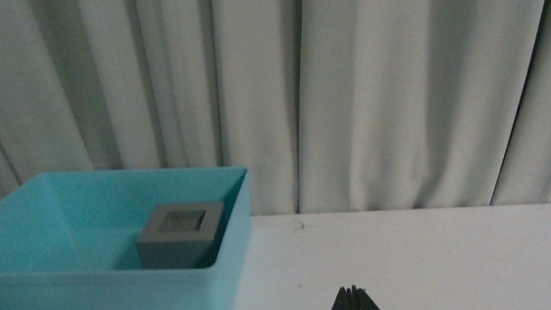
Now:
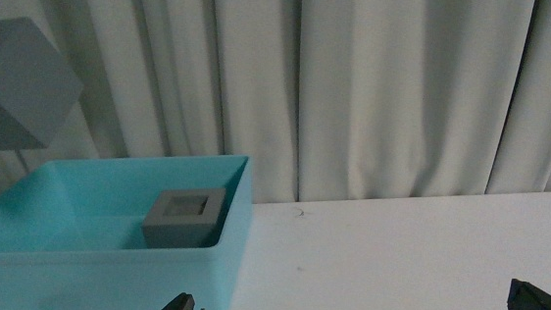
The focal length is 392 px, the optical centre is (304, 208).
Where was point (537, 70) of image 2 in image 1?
[545, 78]
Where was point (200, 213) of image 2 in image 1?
[197, 229]
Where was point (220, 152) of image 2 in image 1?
[218, 162]
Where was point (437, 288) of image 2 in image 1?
[444, 306]
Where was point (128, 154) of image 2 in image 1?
[123, 164]
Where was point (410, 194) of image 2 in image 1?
[413, 206]
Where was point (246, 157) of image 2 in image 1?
[245, 169]
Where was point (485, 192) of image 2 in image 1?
[491, 204]
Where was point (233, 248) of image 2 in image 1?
[232, 265]
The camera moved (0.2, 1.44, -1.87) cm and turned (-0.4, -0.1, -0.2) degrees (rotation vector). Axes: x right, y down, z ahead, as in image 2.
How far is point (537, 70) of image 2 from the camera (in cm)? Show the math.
Same point in image 1: (545, 78)
Lens distortion: small
Without the rotation = (545, 78) rotated by (0.4, 0.1, 0.2) degrees = (547, 76)
Disparity in x = 547 - 537 = 10 px
Pixels from centre = 547 - 304 = 243 px
Depth = (focal length · move right - pixels from centre · move ahead) / disparity = (392 · 0.2 - 243 · (-1.87)) / 10 = (78.4 - (-454.41)) / 10 = 532.81 / 10 = 53.3 cm
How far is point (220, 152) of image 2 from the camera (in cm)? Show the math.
Same point in image 1: (218, 162)
Lens distortion: small
Without the rotation = (218, 162) rotated by (0.4, 0.1, 0.2) degrees = (219, 159)
Disparity in y = 159 - 152 = 7 px, too small to triangulate
Depth by eye ≈ 61.2 cm
